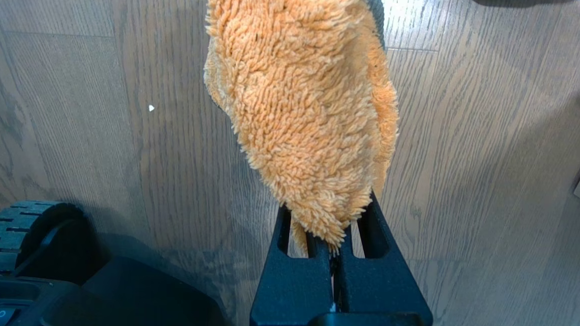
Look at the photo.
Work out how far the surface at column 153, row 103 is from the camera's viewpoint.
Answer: 40.3 cm
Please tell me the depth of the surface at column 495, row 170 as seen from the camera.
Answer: 42.4 cm
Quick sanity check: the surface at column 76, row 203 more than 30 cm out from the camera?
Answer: Yes
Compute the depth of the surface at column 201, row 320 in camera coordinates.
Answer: 48.6 cm
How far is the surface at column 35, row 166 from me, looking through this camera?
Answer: 44.6 cm
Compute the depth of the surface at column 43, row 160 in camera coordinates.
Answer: 44.2 cm
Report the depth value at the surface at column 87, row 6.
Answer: 35.9 cm
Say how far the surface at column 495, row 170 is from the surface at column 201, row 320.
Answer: 47.3 cm
